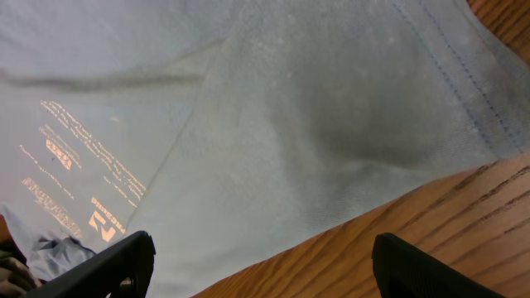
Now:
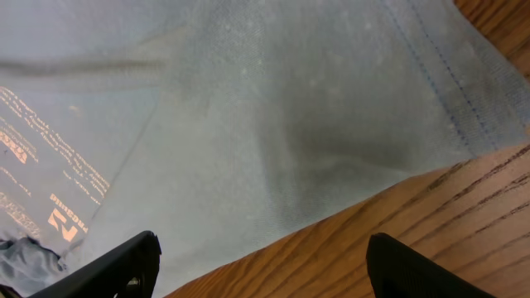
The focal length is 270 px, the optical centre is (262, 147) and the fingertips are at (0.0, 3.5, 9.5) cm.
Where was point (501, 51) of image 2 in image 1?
[522, 58]
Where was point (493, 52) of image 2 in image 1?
[514, 59]
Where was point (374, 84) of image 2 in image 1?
[398, 93]
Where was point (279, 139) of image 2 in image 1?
[306, 145]
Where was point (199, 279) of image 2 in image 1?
[230, 278]
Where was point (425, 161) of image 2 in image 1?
[449, 163]
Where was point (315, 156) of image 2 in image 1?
[340, 160]
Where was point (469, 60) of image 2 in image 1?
[491, 68]
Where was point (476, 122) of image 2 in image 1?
[500, 127]
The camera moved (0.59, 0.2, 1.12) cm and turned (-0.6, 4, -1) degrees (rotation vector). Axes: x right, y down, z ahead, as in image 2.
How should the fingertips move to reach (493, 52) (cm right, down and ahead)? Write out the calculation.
In image 1: (514, 59)
Lens distortion: small, but the shift is too small to rely on once the turn is undone
Depth ≈ 9.4 cm
Right of the camera ≈ 8.2 cm
Down from the camera ≈ -3.4 cm
From the fingertips = (right, down, depth) - fingertips = (8.2, -3.4, 9.4) - (0.0, 3.5, 9.5) = (8.2, -6.9, -0.1) cm
If I closed now, would that point be between the fingertips? no
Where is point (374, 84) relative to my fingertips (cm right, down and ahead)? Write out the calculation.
In image 1: (398, 93)
Lens distortion: small
Corrected for the turn = (398, 93) rotated by (0.6, -4, 1) degrees = (376, 94)
Parallax in y = 94 - 84 = 10 px
Pixels from centre = 94 - 147 = -53 px
Depth = (focal length × move down - pixels from centre × move ahead) / parallax = (270 × 0.2 - (-53) × 1.12) / 10 = (54 - (-59.36)) / 10 = 113.36 / 10 = 11.3 cm
Right of the camera = (x - centre x) × depth / focal length = (374 - 262) × 11.3 / 270 = 4.7 cm
Down from the camera = (y - centre y) × depth / focal length = (84 - 147) × 11.3 / 270 = -2.6 cm
From the fingertips = (right, down, depth) - fingertips = (4.7, -2.6, 11.3) - (0.0, 3.5, 9.5) = (4.7, -6.1, 1.8) cm
If I closed now, would that point be between the fingertips? no
